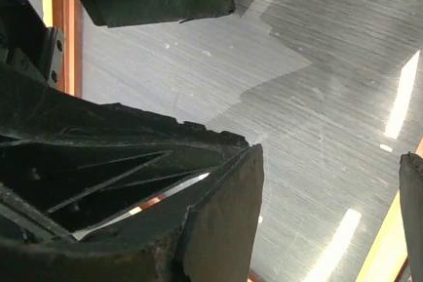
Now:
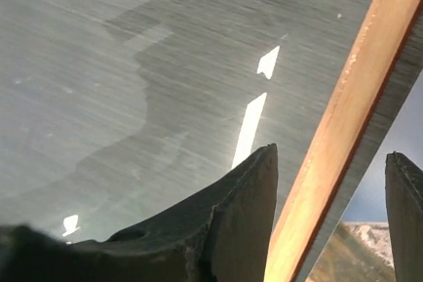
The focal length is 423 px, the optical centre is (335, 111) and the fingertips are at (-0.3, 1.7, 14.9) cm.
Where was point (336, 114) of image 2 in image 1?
out of view
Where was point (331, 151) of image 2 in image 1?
out of view
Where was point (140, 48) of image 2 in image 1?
[263, 9]
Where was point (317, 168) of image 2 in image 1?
out of view
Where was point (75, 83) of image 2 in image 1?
[212, 47]
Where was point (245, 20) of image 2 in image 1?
out of view
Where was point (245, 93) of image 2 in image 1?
[367, 52]
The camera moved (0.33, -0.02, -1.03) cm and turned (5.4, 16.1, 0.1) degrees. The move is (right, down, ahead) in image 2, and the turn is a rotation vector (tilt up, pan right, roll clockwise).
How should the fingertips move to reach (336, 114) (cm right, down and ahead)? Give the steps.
In image 1: out of view, so can't triangulate
Estimated depth ≈ 19.1 cm
Right of the camera = (x - centre x) · depth / focal length = (336 - 335) · 19.1 / 423 = 0.0 cm
Down from the camera = (y - centre y) · depth / focal length = (114 - 111) · 19.1 / 423 = 0.1 cm
Offset = (right, down, depth) - fingertips = (0.0, 0.1, 19.1) - (-0.3, 1.7, 14.9) = (0.3, -1.6, 4.2) cm
Between the fingers? no
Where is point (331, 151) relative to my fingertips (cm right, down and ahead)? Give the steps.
In image 1: out of view, so can't triangulate
Estimated depth ≈ 19.5 cm
Right of the camera = (x - centre x) · depth / focal length = (331 - 335) · 19.5 / 423 = -0.2 cm
Down from the camera = (y - centre y) · depth / focal length = (151 - 111) · 19.5 / 423 = 1.8 cm
Offset = (right, down, depth) - fingertips = (-0.2, 1.8, 19.5) - (-0.3, 1.7, 14.9) = (0.1, 0.1, 4.6) cm
Between the fingers? no
